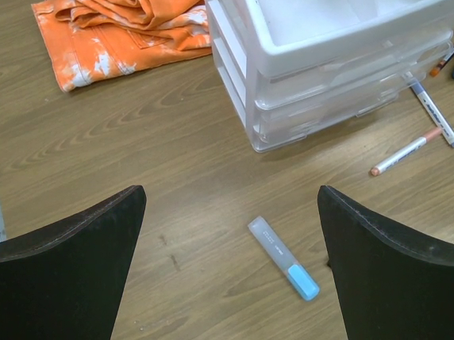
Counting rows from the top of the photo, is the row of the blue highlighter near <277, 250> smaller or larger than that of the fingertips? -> Larger
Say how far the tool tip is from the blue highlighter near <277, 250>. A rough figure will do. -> 11 in
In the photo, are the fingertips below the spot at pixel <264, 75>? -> Yep
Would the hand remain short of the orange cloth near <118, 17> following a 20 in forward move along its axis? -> Nope
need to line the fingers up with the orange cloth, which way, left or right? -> Left
